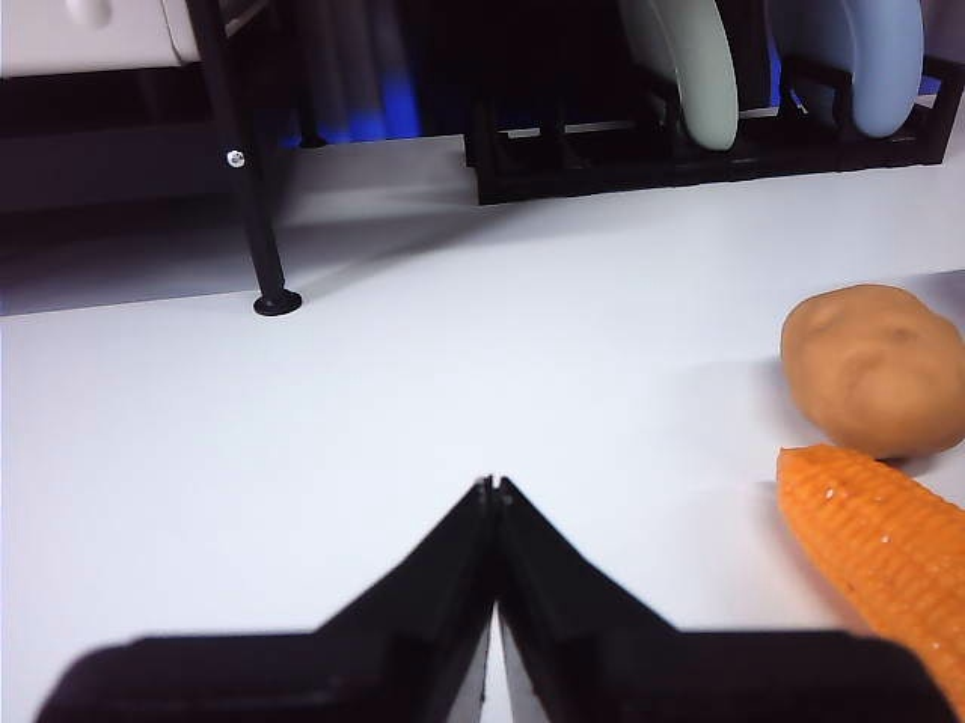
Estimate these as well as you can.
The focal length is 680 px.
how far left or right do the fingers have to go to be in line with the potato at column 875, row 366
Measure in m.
0.136 to the right
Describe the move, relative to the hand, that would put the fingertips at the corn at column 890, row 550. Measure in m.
0.112 to the right / 0.046 down / 0.048 forward
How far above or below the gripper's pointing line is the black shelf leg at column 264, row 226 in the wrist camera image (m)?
0.009 up
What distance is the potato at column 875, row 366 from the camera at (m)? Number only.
0.246
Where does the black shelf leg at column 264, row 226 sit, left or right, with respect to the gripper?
left
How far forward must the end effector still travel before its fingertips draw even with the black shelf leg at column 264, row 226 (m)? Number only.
0.273
